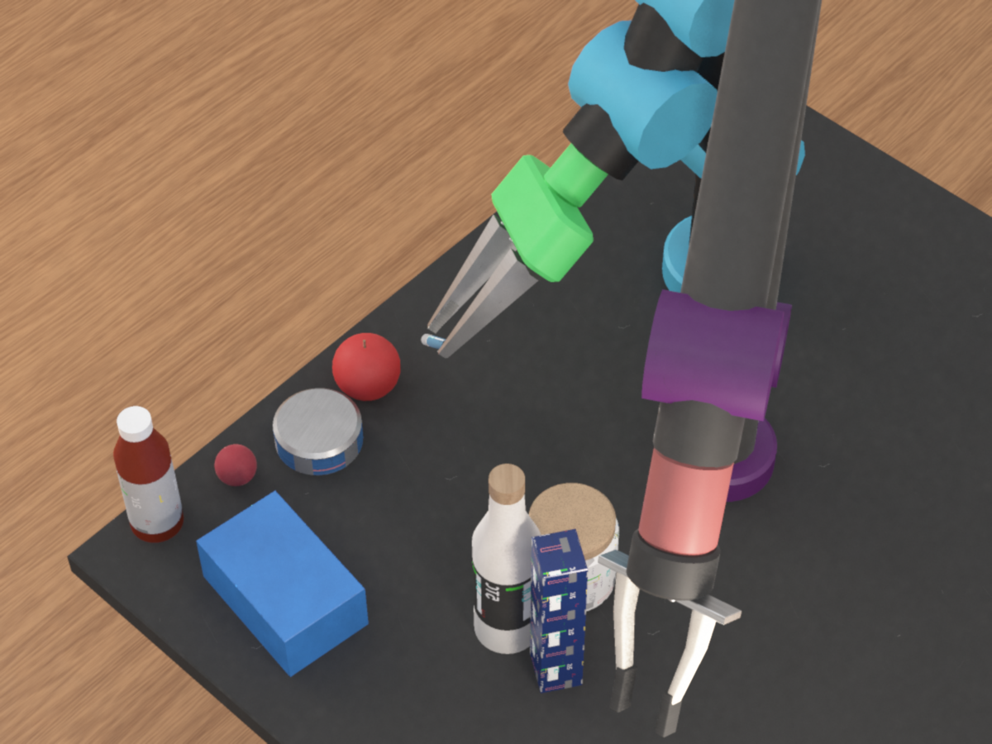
dist the battery at (x=432, y=341) to the bottle at (x=147, y=478): 0.3 meters
dist the ball at (x=236, y=465) to the surface at (x=164, y=471): 0.1 meters
dist the surface at (x=563, y=107) to the surface at (x=767, y=128): 1.8 meters
dist the surface at (x=385, y=369) to the surface at (x=279, y=653): 0.3 meters
dist the surface at (x=354, y=450) to the surface at (x=564, y=677): 0.3 meters
sensor-to-battery at (x=432, y=341) distance: 2.0 meters
